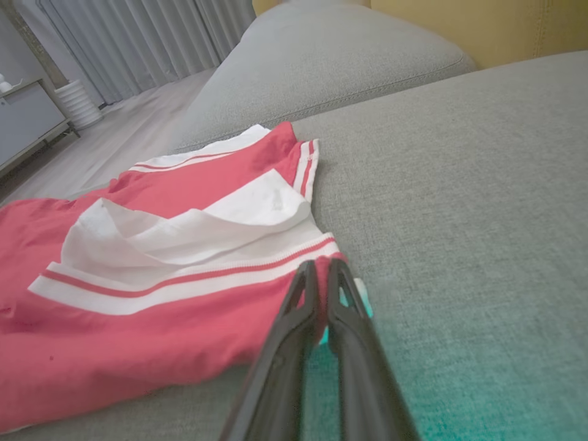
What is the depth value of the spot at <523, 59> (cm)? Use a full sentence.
From where the picture was taken, the spot at <523, 59> is about 41.5 cm away.
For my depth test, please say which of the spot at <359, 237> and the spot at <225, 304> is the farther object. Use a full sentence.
Between the spot at <359, 237> and the spot at <225, 304>, the one lying at greater depth is the spot at <359, 237>.
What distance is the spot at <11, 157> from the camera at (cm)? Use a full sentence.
The range from the camera to the spot at <11, 157> is 210.1 cm.
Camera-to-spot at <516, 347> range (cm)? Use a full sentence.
The range from the camera to the spot at <516, 347> is 9.2 cm.
